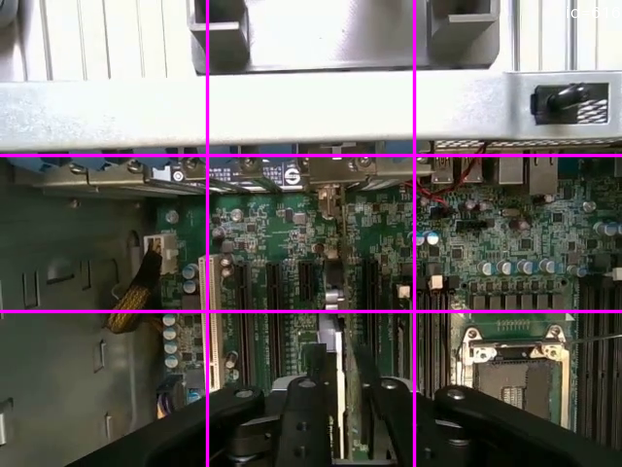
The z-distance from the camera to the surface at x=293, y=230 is 247 mm.
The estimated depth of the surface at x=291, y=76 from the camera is 92 mm.
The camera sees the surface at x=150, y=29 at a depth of 256 mm.
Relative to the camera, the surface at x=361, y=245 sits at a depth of 247 mm.
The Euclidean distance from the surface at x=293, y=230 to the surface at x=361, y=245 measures 44 mm.
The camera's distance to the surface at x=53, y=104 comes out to 91 mm.
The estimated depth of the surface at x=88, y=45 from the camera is 257 mm.
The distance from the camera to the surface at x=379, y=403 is 96 mm.
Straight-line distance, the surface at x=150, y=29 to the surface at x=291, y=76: 220 mm.
